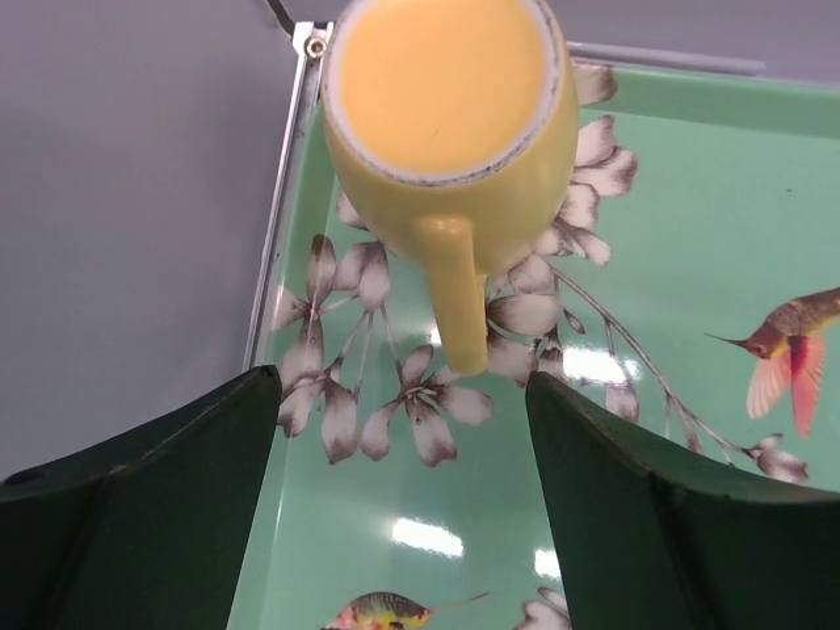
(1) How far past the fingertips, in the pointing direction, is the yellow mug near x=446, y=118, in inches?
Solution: approx. 1.3 inches
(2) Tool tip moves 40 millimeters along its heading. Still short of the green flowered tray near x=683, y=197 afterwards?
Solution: yes
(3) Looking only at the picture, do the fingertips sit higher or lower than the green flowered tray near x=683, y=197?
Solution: lower
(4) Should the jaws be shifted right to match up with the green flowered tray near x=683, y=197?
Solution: yes
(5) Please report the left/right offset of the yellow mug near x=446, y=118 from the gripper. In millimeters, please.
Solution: right 12 millimeters
